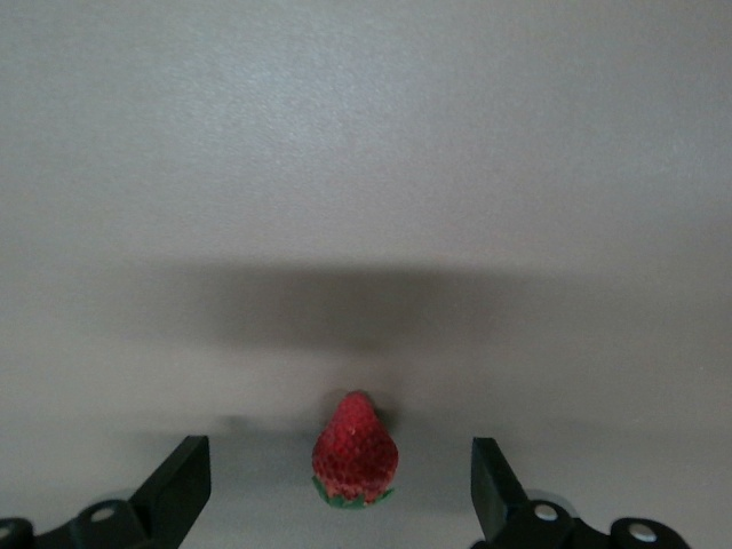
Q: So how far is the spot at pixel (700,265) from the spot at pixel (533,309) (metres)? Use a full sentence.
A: A string stretched from the spot at pixel (700,265) to the spot at pixel (533,309) would measure 0.068m.
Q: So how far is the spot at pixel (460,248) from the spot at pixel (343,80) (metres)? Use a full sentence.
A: A string stretched from the spot at pixel (460,248) to the spot at pixel (343,80) would measure 0.071m.
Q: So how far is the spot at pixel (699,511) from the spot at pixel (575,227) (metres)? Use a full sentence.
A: A string stretched from the spot at pixel (699,511) to the spot at pixel (575,227) would measure 0.138m.
